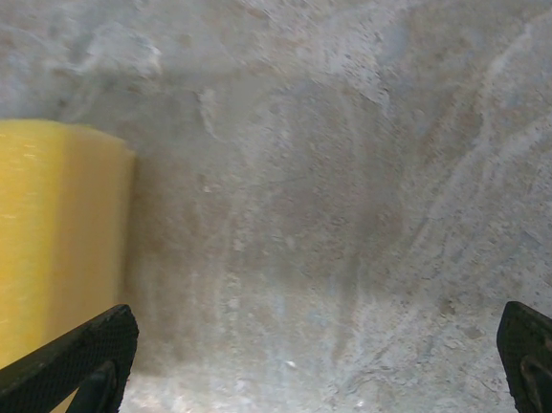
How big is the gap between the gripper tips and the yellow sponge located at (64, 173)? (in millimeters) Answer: 87 mm.
